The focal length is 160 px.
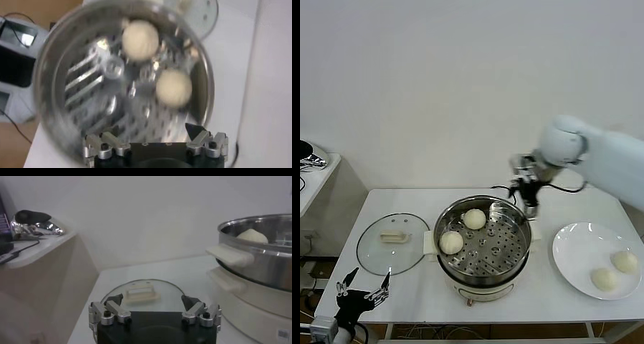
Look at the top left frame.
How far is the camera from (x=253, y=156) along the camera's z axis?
465 mm

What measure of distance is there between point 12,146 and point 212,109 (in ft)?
4.188

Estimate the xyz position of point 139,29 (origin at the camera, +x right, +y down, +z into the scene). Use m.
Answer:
(-0.013, -0.103, 0.313)

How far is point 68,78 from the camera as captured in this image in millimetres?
312

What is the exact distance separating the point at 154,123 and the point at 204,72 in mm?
140

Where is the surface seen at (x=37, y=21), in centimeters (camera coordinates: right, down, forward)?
(-78.0, -44.8, 118.0)

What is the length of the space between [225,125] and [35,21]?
136.7 cm

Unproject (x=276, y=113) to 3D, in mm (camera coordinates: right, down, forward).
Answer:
(356, 82, 441)

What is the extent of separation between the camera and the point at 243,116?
54.2 cm

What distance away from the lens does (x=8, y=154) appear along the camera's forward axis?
1018 millimetres

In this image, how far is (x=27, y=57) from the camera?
87.3 cm

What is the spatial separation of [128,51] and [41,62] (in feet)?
0.491

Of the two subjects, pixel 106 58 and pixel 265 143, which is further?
pixel 265 143

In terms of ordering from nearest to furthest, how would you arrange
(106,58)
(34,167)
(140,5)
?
(140,5) → (106,58) → (34,167)

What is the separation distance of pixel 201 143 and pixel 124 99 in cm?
19.8

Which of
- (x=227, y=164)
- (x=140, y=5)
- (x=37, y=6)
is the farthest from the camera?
(x=37, y=6)

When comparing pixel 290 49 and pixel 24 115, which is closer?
pixel 290 49

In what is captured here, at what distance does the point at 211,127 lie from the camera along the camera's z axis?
519mm

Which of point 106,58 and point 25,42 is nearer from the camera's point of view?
point 106,58

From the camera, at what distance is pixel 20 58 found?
0.839 metres

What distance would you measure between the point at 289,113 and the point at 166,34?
37.2 centimetres

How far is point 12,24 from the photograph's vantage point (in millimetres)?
935

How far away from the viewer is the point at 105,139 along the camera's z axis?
0.556 feet
